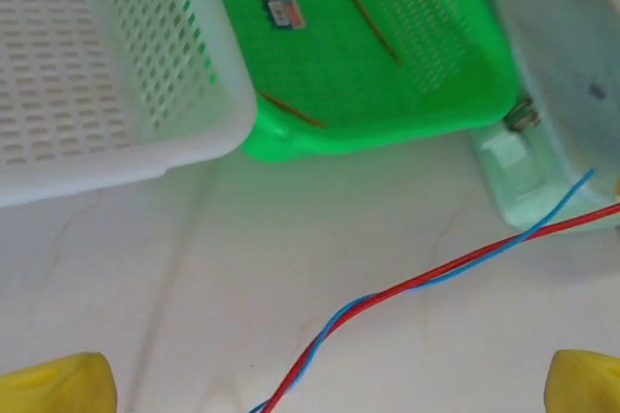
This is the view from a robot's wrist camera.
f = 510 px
the white basket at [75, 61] offset left or right of the jaws ... 0.174 m left
distance camera to the white basket ... 0.350 m
